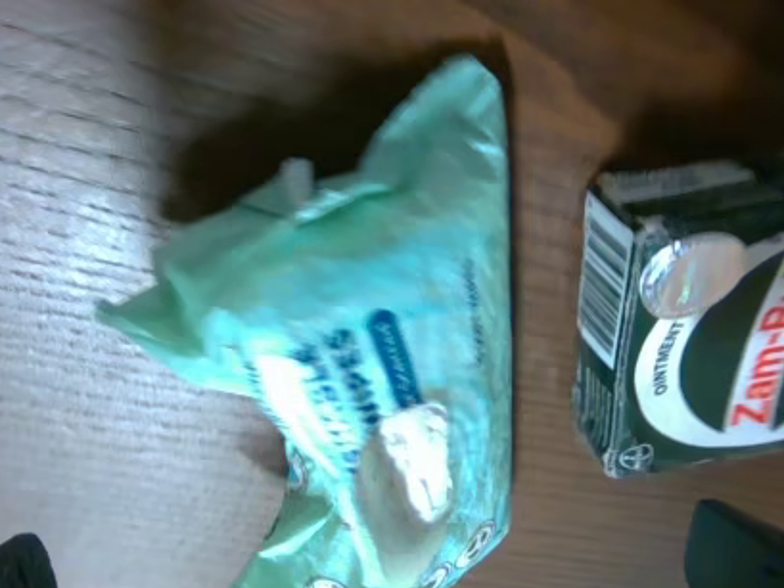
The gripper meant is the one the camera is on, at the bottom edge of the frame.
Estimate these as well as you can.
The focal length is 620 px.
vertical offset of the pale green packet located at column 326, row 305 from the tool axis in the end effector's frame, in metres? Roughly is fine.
Go 0.04m up.
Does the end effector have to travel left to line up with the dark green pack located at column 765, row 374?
no
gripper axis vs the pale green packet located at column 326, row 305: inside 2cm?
no
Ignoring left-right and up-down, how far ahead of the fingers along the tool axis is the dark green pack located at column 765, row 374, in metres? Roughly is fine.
Estimated 0.04m.
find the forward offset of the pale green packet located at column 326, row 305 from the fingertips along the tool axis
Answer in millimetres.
Approximately 16mm.
